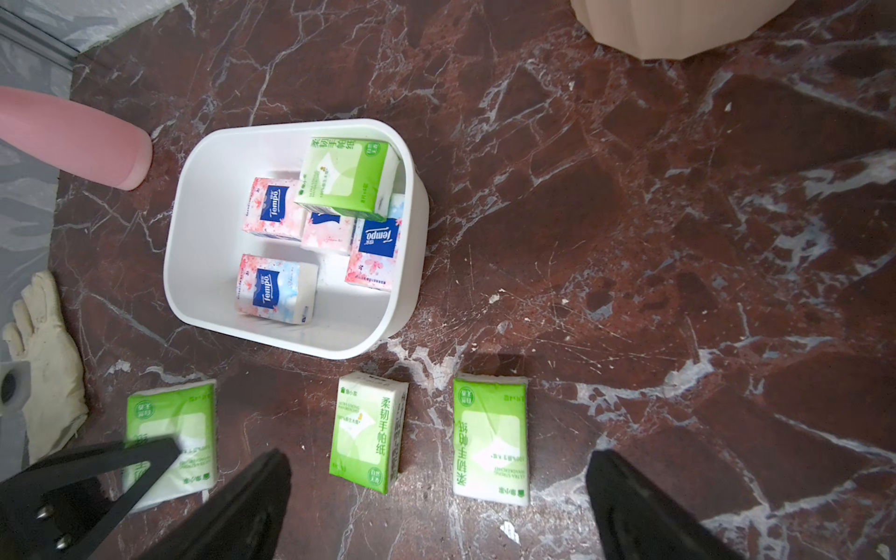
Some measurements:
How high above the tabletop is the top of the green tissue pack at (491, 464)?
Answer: ~1.2 in
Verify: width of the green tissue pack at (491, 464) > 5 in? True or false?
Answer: False
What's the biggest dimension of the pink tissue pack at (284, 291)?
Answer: ~3.0 in
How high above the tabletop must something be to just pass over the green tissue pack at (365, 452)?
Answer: ~1.2 in
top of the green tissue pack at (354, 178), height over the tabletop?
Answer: ~2.4 in
